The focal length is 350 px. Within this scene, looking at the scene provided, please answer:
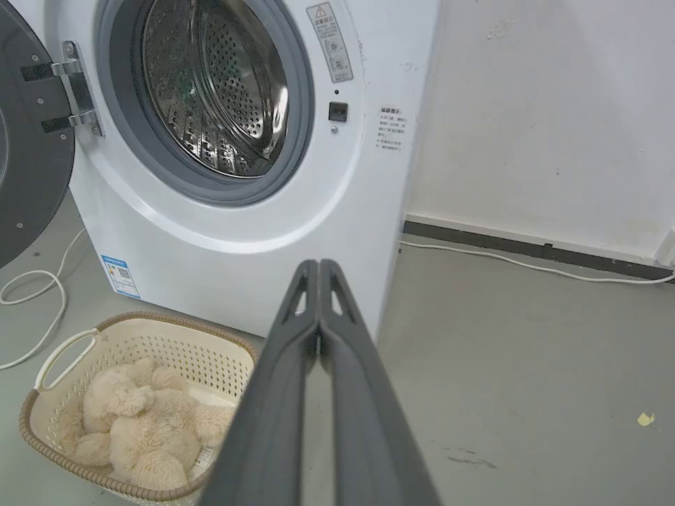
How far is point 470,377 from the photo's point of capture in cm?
68.8

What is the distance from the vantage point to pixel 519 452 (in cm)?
57.9

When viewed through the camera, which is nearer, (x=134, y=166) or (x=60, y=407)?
(x=60, y=407)

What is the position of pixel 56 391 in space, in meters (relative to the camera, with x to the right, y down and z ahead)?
(-0.408, 0.202, 0.463)

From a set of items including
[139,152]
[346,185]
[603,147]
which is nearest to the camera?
[346,185]

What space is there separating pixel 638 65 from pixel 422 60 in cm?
66.7

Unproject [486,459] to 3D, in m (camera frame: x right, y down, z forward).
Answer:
(0.237, 0.332, 0.566)

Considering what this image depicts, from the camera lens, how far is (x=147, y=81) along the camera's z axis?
1.772 ft

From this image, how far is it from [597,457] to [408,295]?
44.6 cm

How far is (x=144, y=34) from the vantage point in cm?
49.0

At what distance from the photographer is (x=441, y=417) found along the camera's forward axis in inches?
24.34

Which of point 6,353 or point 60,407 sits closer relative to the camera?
point 60,407

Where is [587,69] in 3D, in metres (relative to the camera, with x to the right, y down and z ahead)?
(0.522, -0.383, 0.737)

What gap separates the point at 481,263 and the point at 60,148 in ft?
3.200

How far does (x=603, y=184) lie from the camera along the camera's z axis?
0.855 meters

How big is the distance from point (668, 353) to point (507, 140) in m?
0.576

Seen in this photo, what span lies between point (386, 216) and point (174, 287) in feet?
1.526

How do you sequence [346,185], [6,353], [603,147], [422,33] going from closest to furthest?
[422,33], [346,185], [6,353], [603,147]

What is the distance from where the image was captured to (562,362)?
2.384 ft

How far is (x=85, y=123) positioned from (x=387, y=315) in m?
0.685

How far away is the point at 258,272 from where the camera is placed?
57.7 centimetres

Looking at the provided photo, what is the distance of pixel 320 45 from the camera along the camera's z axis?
0.377 meters

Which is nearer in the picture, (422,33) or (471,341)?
(422,33)
